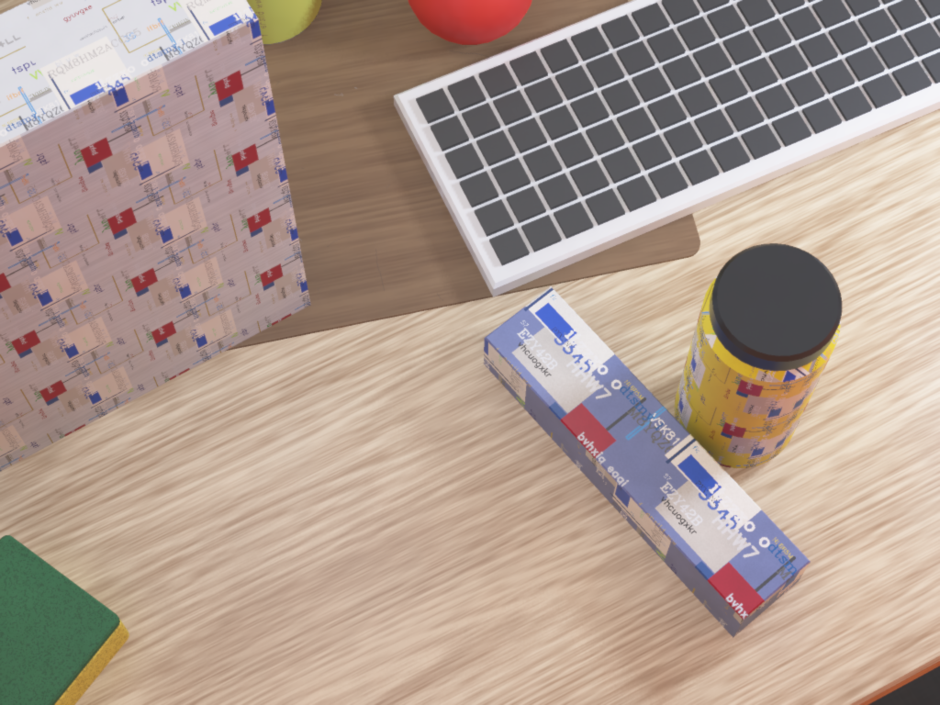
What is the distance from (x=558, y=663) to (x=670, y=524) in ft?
0.291

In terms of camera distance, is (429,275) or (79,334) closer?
(79,334)

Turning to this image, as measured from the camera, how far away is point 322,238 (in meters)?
0.997

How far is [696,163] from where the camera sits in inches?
39.22

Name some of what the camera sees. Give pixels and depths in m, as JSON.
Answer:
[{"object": "jar", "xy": [758, 352], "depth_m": 0.818}]

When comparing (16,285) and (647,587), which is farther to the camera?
(647,587)

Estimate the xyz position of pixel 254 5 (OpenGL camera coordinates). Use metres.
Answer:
(-0.117, 0.189, -1.002)

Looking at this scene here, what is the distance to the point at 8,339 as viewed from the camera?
2.733 ft

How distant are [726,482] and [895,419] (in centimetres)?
11.3

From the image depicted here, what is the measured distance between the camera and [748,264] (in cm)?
83.4

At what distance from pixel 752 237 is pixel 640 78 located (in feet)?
0.355

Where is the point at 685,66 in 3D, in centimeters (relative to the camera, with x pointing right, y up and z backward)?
(11.9, 15.9, -102.0)

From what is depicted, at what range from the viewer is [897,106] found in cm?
101.4

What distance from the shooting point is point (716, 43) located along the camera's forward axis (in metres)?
1.026

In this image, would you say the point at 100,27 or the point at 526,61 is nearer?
the point at 100,27

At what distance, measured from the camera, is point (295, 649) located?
91.1 cm

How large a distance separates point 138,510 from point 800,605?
0.338m

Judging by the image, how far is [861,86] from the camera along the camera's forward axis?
40.11 inches
